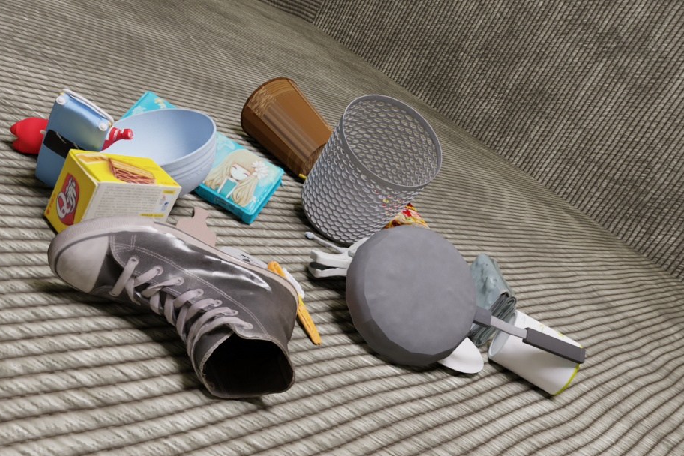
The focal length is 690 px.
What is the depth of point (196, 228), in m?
0.842
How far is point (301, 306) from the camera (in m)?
0.801
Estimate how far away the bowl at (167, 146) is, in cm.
85.1
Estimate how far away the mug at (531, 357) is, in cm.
97.7
